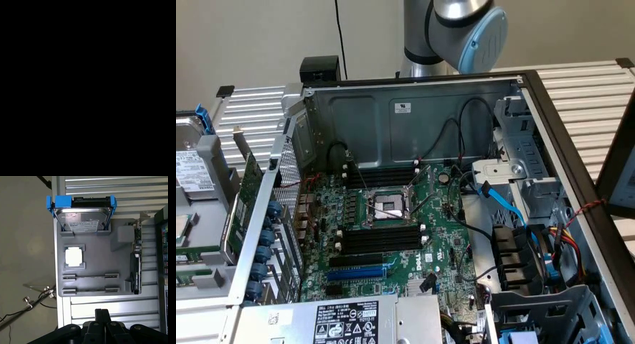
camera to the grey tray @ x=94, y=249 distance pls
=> approx. 36.9cm
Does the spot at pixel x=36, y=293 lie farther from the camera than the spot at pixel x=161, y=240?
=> yep
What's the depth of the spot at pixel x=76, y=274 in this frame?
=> approx. 36.5cm
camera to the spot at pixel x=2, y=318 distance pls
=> approx. 122.8cm
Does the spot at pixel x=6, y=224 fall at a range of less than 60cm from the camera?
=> nope
